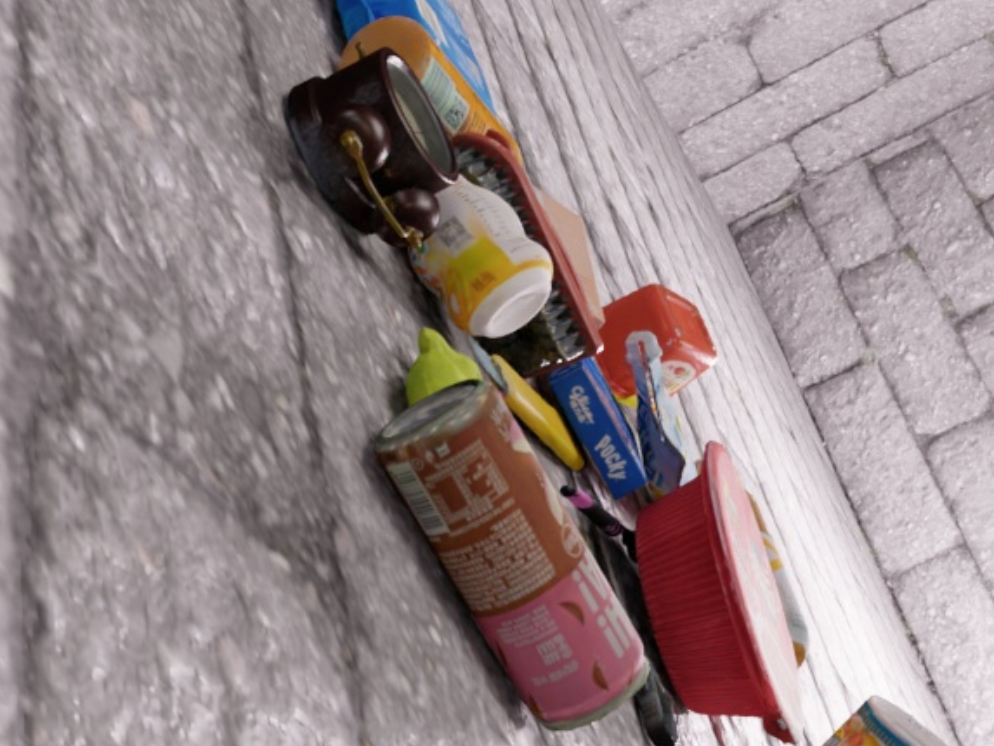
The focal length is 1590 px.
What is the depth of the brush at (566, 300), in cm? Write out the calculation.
Edges: (494, 138), (527, 374)
Physical size across the view ~ 13.8 cm
Size in the image = sqrt((527 - 494)**2 + (374 - 138)**2) = 238 px
Distance from the camera = focal length * physical size / size in the image = 1590 * 13.8 / 238 = 92.2 cm
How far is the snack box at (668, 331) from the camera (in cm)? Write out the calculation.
Edges: (599, 354), (718, 354)
Physical size across the view ~ 9.0 cm
Size in the image = 718 - 599 = 119 px
Distance from the camera = focal length * physical size / size in the image = 1590 * 9.0 / 119 = 120.3 cm
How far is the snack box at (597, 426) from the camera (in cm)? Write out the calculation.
Edges: (566, 364), (635, 492)
Physical size across the view ~ 9.4 cm
Size in the image = sqrt((635 - 566)**2 + (492 - 364)**2) = 145 px
Distance from the camera = focal length * physical size / size in the image = 1590 * 9.4 / 145 = 103.1 cm
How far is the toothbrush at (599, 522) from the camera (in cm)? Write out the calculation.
Edges: (560, 486), (635, 552)
Physical size across the view ~ 5.9 cm
Size in the image = sqrt((635 - 560)**2 + (552 - 486)**2) = 100 px
Distance from the camera = focal length * physical size / size in the image = 1590 * 5.9 / 100 = 93.8 cm
